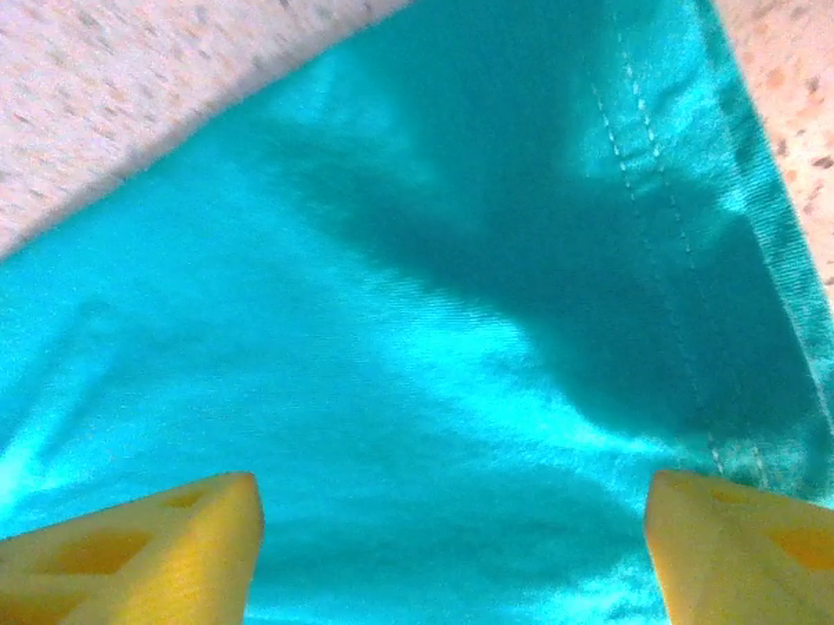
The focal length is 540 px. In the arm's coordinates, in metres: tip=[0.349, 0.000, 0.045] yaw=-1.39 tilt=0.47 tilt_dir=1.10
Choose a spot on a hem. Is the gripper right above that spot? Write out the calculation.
Hem: pixel (795, 307)
Where the gripper would land: (506, 426)
Offset right in the image ~ 0.053 m
Offset up in the image ~ 0.031 m
Image right, in the arm's axes = (cos(yaw), sin(yaw)) = (cos(-1.39), sin(-1.39)) = (0.180, -0.984)
Image up, in the arm's axes = (-sin(yaw), cos(yaw)) = (0.984, 0.180)
Move = offset right * image right + offset up * image up = 0.053 * (0.180, -0.984) + 0.031 * (0.984, 0.180) = (0.040, -0.047) m
Goal = tip + move = (0.349, 0.000) + (0.040, -0.047) = (0.389, -0.047) m
Distance to move = sqrt(0.040**2 + (-0.047)**2) = 0.062 m
Lined up (within 0.02 m)? 0.062 >= 0.02, so no
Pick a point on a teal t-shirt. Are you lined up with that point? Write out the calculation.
Teal t-shirt: pixel (415, 307)
Where the gripper would land: (506, 426)
Offset right in the image ~ -0.021 m
Offset up in the image ~ 0.027 m
Image right, in the arm's axes = (cos(yaw), sin(yaw)) = (cos(-1.39), sin(-1.39)) = (0.180, -0.984)
Image up, in the arm's axes = (-sin(yaw), cos(yaw)) = (0.984, 0.180)
Move = offset right * image right + offset up * image up = -0.021 * (0.180, -0.984) + 0.027 * (0.984, 0.180) = (0.023, 0.026) m
Goal = tip + move = (0.349, 0.000) + (0.023, 0.026) = (0.372, 0.026) m
Distance to move = sqrt(0.023**2 + 0.026**2) = 0.035 m
Lined up (within 0.02 m)? 0.035 >= 0.02, so no
